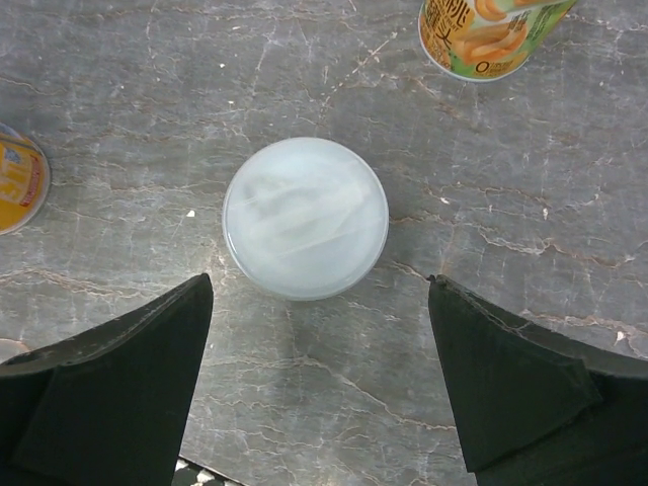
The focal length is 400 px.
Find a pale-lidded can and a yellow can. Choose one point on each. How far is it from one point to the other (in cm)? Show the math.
Pale-lidded can: pixel (305, 217), depth ≈ 16.0 cm
Yellow can: pixel (18, 180), depth ≈ 21.0 cm
Offset across the image ≈ 15.8 cm
Depth offset = 21.0 - 16.0 = 5.0 cm
Straight-line distance = sqrt(offset across the image^2 + depth offset^2) = sqrt(15.8^2 + 5.0^2) = 16.6 cm
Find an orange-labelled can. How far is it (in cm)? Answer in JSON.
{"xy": [484, 35], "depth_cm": 20.5}
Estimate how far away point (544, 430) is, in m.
0.072
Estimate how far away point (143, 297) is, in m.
0.224
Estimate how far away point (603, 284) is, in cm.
22.3
